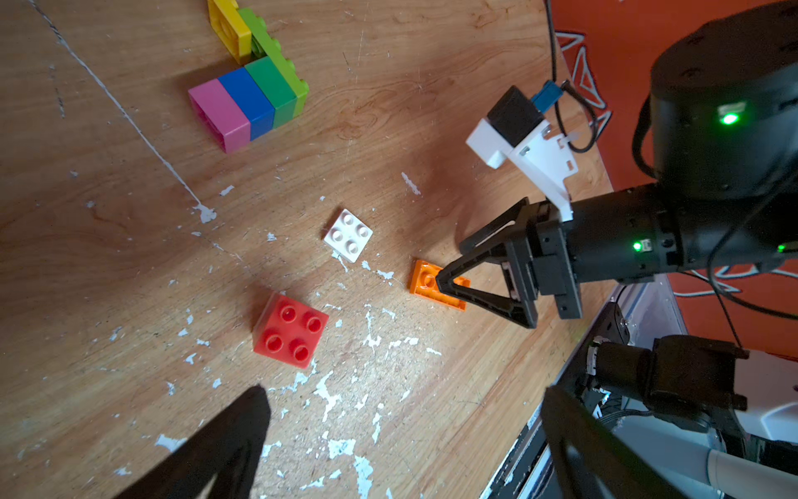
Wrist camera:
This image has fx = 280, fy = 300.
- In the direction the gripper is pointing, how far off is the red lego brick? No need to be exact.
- 60 mm
